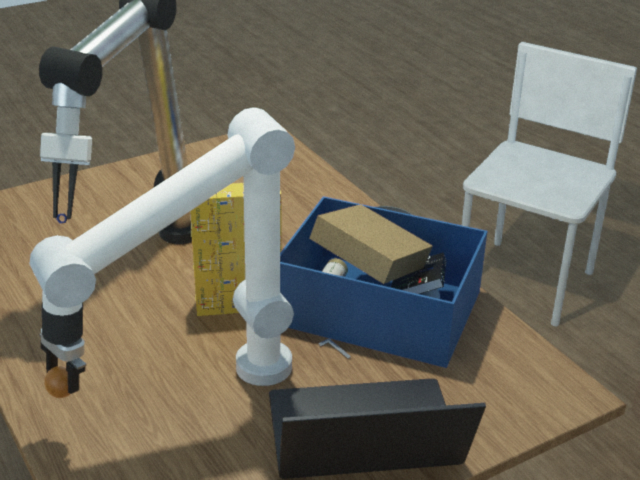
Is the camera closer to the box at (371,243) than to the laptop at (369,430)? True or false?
false
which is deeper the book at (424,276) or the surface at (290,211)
The surface at (290,211), I'd say.
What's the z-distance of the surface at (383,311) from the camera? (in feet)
7.0 feet from the camera.
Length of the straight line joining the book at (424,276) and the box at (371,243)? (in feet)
Roughly 0.5 feet in a straight line.
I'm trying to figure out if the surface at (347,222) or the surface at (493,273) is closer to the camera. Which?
That would be the surface at (347,222).
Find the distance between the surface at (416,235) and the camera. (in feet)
It's roughly 7.7 feet from the lens.
